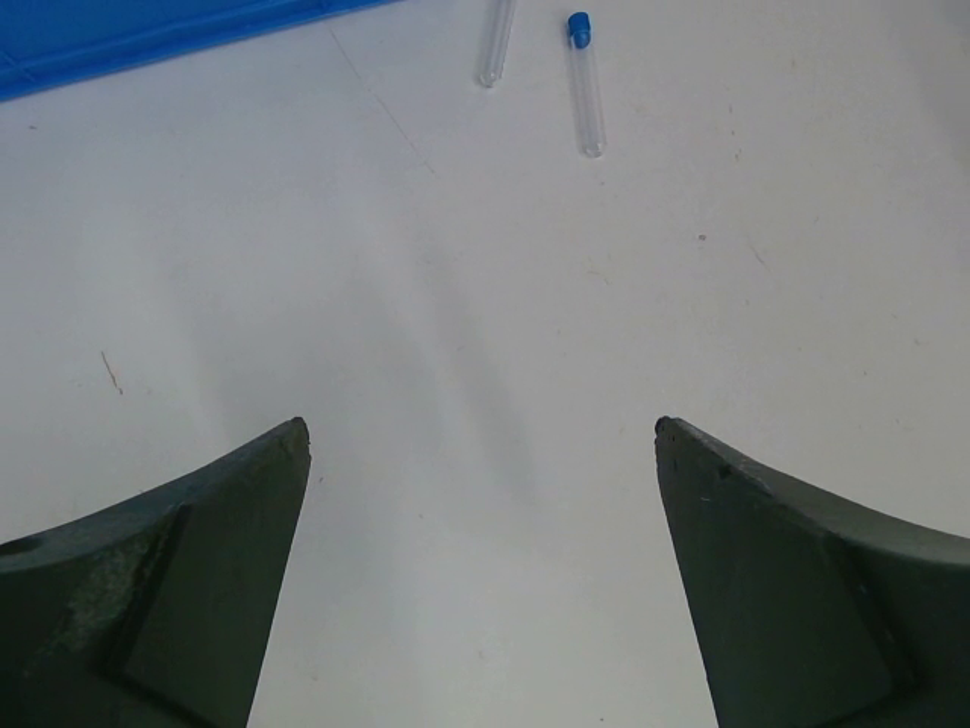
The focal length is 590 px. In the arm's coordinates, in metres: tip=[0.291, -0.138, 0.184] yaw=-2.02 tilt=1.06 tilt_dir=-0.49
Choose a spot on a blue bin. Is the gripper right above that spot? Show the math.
Blue bin: at (55, 41)
Spot straight below the gripper: (463, 459)
Error right in the image ≈ -0.209 m
Error up in the image ≈ 0.211 m
Image right, in the arm's axes = (cos(yaw), sin(yaw)) = (cos(-2.02), sin(-2.02)) = (-0.434, -0.901)
Image up, in the arm's axes = (-sin(yaw), cos(yaw)) = (0.901, -0.434)
Move = error right × image right + error up × image up = -0.209 × (-0.434, -0.901) + 0.211 × (0.901, -0.434) = (0.281, 0.097) m
New position = tip + move = (0.291, -0.138) + (0.281, 0.097) = (0.572, -0.041) m
Length of the move = √(0.281² + 0.097²) = 0.297 m
Lined up (within 0.02 m)? 0.297 ≥ 0.02, so no
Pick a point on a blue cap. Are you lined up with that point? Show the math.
Blue cap: at (581, 31)
Spot straight below the gripper: (463, 459)
Error right in the image ≈ 0.070 m
Error up in the image ≈ 0.251 m
Image right, in the arm's axes = (cos(yaw), sin(yaw)) = (cos(-2.02), sin(-2.02)) = (-0.434, -0.901)
Image up, in the arm's axes = (-sin(yaw), cos(yaw)) = (0.901, -0.434)
Move = error right × image right + error up × image up = 0.070 × (-0.434, -0.901) + 0.251 × (0.901, -0.434) = (0.196, -0.172) m
New position = tip + move = (0.291, -0.138) + (0.196, -0.172) = (0.487, -0.310) m
Length of the move = √(0.196² + (-0.172)²) = 0.261 m
Lined up (within 0.02 m)? 0.261 ≥ 0.02, so no
